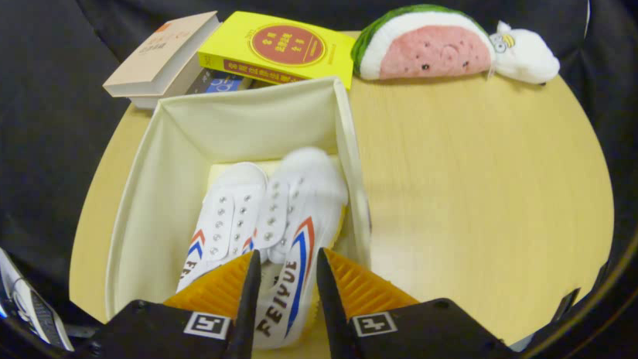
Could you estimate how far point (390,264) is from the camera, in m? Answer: approximately 0.168 metres
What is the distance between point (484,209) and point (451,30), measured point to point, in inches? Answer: approximately 9.0 inches
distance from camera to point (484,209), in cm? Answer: approximately 17.7 centimetres
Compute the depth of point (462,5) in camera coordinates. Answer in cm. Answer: approximately 37.1 centimetres
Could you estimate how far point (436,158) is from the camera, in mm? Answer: approximately 206 millimetres
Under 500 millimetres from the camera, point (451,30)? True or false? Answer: true
